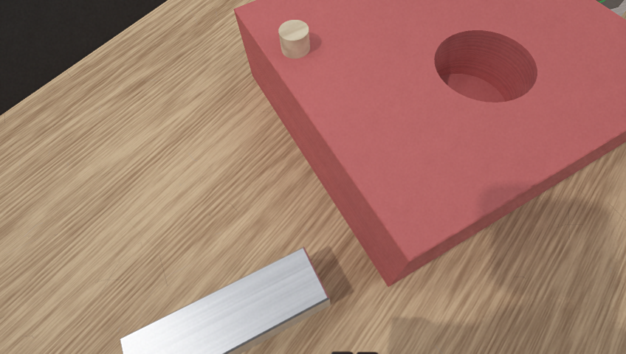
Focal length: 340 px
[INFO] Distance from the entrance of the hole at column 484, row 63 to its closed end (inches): 1.1 inches
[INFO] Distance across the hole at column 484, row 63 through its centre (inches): 1.7 inches
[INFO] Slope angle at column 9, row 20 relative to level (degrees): 90 deg
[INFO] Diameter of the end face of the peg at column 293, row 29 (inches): 0.5 inches
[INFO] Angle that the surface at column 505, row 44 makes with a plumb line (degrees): 0 deg
